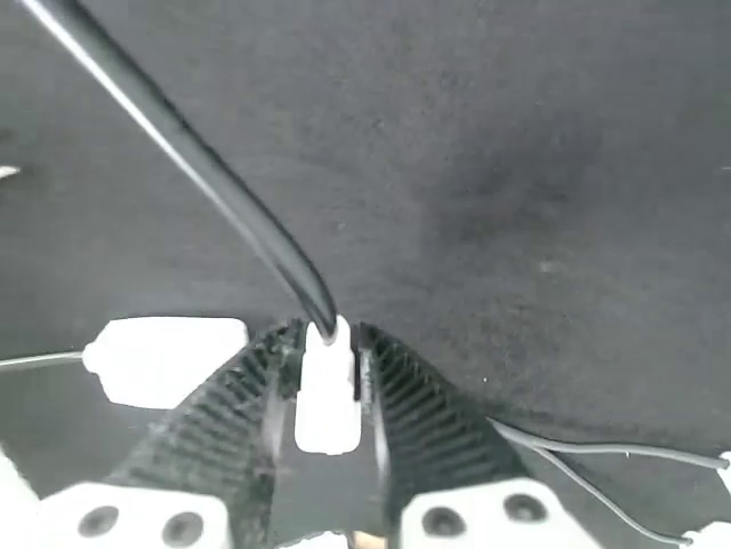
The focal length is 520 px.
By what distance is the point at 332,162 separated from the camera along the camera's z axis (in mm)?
153

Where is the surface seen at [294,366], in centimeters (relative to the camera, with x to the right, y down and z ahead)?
(-1.5, 2.3, 11.8)

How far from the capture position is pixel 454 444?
0.295 feet

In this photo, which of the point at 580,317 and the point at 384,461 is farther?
the point at 580,317

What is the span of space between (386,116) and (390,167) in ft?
0.051

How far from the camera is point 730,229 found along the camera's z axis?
162mm

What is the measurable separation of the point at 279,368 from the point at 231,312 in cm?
8.2

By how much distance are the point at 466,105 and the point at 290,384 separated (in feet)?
0.286

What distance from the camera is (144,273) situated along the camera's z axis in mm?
179

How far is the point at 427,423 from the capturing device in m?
0.095

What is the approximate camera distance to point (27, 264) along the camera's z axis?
0.178 m

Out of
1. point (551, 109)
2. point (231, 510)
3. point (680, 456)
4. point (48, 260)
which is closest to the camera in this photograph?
point (231, 510)

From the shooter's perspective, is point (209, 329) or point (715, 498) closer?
point (209, 329)

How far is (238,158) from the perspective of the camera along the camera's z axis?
0.502ft

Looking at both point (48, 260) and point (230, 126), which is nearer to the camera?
point (230, 126)

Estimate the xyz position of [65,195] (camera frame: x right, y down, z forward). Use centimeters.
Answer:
(-9.1, -2.2, 16.2)

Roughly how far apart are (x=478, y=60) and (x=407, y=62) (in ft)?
0.060

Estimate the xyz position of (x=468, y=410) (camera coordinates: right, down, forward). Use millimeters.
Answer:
(21, 27, 98)

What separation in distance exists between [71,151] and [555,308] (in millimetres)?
163

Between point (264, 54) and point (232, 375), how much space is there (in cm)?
8.3

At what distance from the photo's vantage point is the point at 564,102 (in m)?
0.141

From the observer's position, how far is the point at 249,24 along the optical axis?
0.131m

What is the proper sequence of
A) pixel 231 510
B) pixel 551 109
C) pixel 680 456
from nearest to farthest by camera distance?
1. pixel 231 510
2. pixel 551 109
3. pixel 680 456
